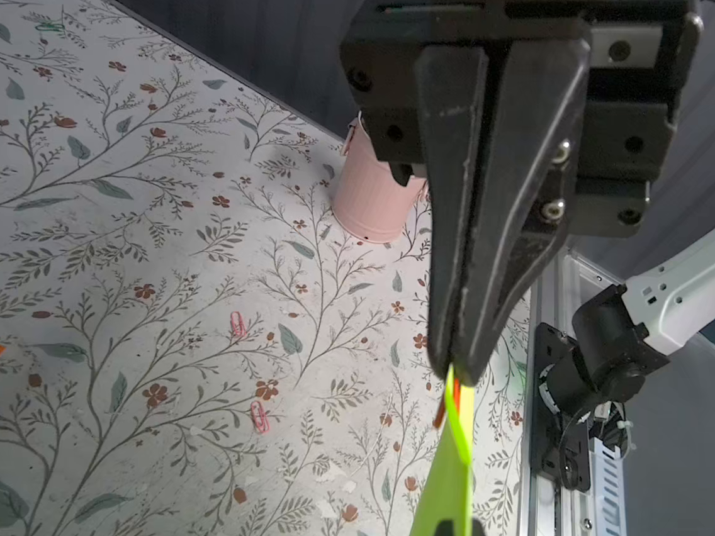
[request] Out of the surface at (155, 279) and the surface at (402, 250), which one is the farther away? Format: JSON
[reply] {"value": "surface at (402, 250)"}
[request] Quick check: how far is the orange paperclip at (458, 396) from the surface at (479, 190) (cm)? Format: JSON
[reply] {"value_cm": 4.8}
[request] Depth of the orange paperclip at (458, 396) from the viewer (cm)? Format: JSON
[reply] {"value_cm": 9.3}
[request] Tell me the distance between the pink cup at (374, 199) and the surface at (611, 517). Use cm. Format: JSON
[reply] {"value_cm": 40.7}
[request] Give the 3D distance separating the surface at (270, 458) and the surface at (581, 495). Use cm. Format: JSON
[reply] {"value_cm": 30.6}
[request] How far back from the lens is the pink cup at (374, 199) (cm)? Format: JSON
[reply] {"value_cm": 48.6}
[request] nearer the camera? the surface at (611, 517) or the surface at (479, 190)
Format: JSON
[reply] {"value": "surface at (479, 190)"}
